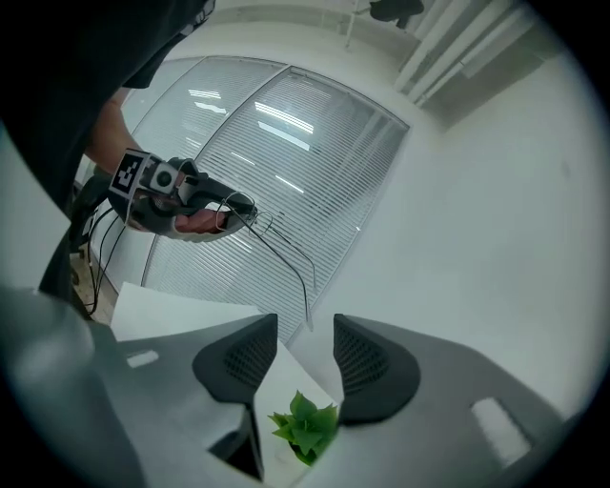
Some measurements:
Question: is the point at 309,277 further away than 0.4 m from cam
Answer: yes

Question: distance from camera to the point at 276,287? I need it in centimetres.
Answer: 72.7 cm

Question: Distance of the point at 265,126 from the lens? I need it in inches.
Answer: 28.8 in

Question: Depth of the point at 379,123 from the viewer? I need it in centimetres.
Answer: 77.5 cm

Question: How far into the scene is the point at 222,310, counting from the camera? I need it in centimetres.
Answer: 51.6 cm

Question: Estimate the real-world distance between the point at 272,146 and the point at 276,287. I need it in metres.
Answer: 0.796 m

